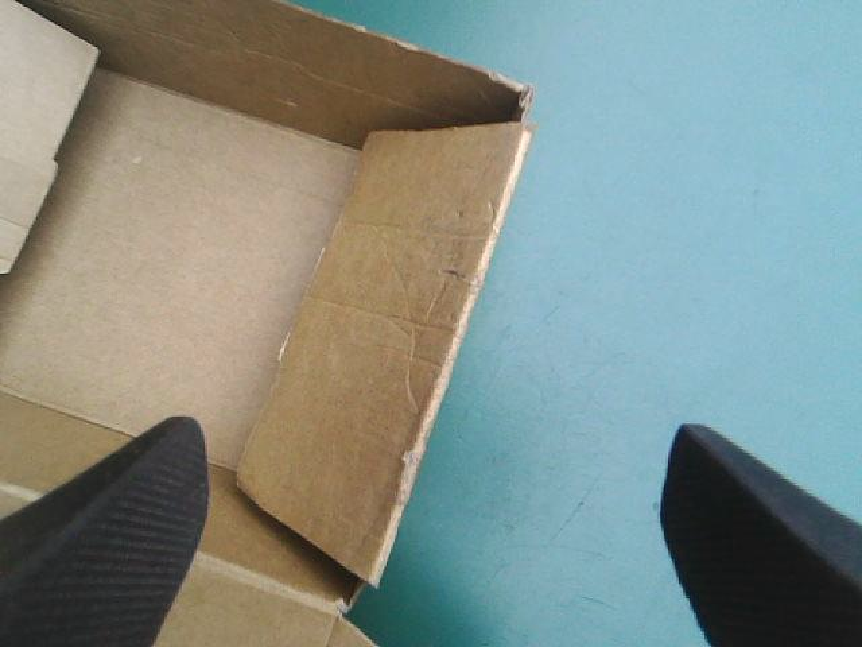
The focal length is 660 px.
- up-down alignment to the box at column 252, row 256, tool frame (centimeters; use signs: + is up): -2.5
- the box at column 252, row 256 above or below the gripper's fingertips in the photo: above
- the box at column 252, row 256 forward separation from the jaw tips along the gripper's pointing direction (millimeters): 206
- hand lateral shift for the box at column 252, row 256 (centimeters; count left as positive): 8.8
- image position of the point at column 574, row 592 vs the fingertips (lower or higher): lower
